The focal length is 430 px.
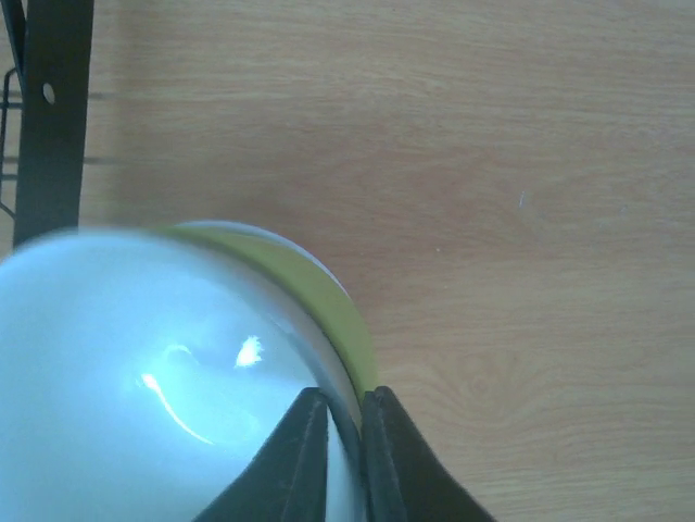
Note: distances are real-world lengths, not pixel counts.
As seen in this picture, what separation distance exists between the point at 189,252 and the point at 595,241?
0.233m

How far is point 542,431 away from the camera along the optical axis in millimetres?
237

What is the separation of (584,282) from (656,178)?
0.086 m

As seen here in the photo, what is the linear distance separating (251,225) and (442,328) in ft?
0.395

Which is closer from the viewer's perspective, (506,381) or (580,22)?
(506,381)

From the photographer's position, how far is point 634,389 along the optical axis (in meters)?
0.247

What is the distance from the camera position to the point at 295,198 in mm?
240

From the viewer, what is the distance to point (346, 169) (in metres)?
0.245

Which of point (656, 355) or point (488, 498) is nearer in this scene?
point (488, 498)

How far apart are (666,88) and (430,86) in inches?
6.30

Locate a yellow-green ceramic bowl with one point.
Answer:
(337,317)

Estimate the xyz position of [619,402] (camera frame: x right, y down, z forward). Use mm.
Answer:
(159, 84, 245)

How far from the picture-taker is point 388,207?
0.245 meters

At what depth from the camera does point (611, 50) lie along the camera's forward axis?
276 mm

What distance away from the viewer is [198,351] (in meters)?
0.161

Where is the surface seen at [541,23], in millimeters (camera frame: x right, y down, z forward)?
(127, -151, 273)

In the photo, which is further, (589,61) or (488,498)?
(589,61)

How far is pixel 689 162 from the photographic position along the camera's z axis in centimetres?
27.1
